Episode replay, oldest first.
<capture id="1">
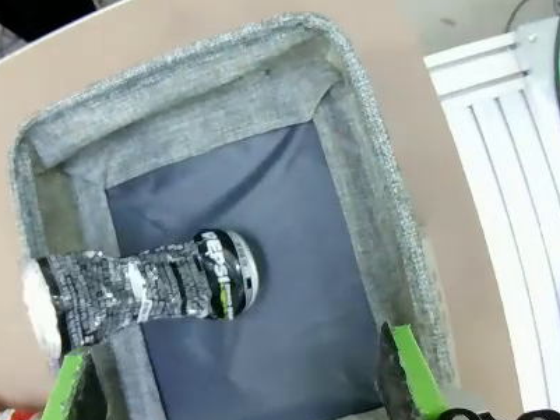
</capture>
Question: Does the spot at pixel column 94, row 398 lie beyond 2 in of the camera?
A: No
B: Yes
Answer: B

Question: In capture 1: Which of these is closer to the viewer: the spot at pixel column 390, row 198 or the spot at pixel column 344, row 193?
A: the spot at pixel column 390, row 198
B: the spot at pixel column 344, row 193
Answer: A

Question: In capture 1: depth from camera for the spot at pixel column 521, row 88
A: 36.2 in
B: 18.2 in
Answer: B

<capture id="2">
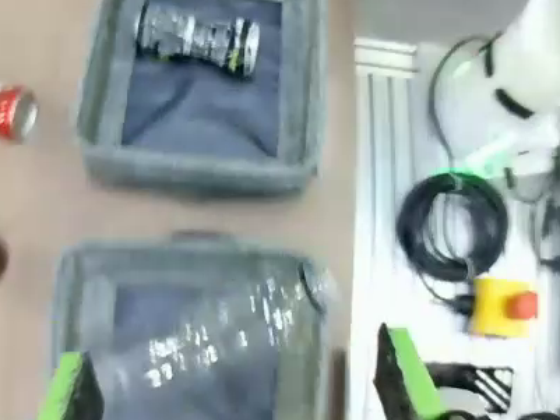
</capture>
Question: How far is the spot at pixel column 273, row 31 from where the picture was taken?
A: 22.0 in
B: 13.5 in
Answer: A

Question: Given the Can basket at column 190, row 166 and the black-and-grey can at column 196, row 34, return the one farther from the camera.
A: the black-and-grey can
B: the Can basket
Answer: A

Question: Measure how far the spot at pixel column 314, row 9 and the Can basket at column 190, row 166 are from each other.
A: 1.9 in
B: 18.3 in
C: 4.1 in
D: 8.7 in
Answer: D

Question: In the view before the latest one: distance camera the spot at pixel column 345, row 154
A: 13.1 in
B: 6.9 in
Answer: A

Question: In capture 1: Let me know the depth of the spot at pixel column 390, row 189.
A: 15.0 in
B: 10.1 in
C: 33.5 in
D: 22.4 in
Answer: B

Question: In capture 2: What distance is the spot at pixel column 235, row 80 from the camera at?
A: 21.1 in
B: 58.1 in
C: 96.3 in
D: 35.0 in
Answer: A

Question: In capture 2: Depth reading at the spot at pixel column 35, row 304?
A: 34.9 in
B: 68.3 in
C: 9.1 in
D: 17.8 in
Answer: D

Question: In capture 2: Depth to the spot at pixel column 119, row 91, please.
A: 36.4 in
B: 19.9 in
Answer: B

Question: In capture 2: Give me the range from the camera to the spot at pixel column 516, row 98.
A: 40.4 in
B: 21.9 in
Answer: B

